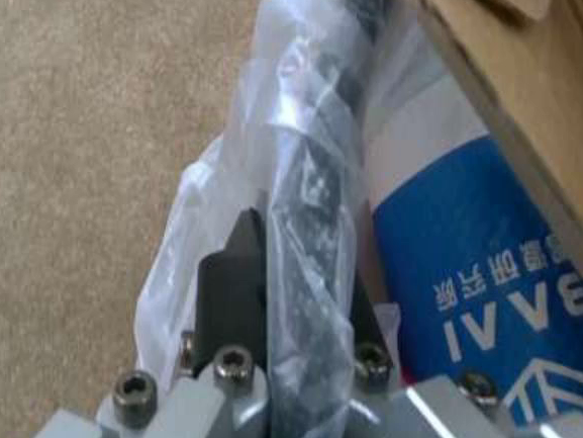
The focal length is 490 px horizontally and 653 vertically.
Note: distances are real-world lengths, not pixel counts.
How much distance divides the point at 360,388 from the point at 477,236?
0.058m

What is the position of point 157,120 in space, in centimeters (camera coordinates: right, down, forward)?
(-13.8, -7.5, 49.2)

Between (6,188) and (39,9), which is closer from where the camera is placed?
(6,188)

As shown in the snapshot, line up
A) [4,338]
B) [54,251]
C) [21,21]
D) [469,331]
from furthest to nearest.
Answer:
[21,21] → [54,251] → [4,338] → [469,331]

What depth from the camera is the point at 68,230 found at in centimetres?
41.8

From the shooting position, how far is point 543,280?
13.4 cm

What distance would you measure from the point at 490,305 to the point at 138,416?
0.311ft

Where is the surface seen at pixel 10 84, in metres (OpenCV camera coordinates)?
(-0.285, -0.103, 0.468)

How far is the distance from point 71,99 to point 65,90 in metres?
0.012

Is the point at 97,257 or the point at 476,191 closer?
the point at 476,191

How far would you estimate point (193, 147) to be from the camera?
48.7 centimetres

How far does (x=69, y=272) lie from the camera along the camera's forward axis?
0.401 metres

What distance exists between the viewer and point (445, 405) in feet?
0.295

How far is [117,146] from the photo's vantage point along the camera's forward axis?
468 millimetres

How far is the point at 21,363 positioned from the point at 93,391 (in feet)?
0.198

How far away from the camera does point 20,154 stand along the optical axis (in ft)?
1.437

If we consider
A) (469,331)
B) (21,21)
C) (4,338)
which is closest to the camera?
(469,331)

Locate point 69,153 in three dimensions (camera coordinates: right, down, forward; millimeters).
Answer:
(-214, -48, 451)

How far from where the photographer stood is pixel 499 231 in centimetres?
14.0

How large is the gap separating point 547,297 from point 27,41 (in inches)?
20.65

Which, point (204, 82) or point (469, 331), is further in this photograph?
point (204, 82)

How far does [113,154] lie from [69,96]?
73mm

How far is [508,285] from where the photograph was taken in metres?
0.137
